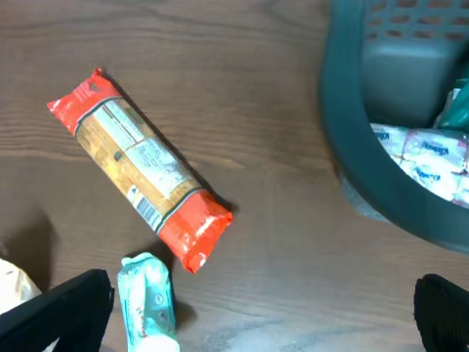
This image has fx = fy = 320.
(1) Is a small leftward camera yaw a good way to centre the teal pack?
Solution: Yes
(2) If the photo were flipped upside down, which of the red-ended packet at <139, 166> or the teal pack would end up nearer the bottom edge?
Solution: The red-ended packet
